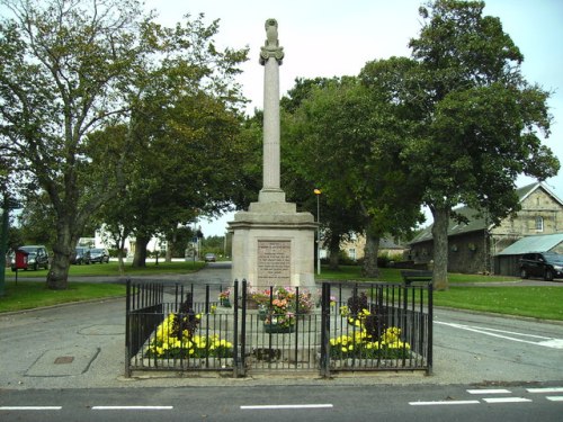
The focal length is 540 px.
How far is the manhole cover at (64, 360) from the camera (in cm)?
986.7
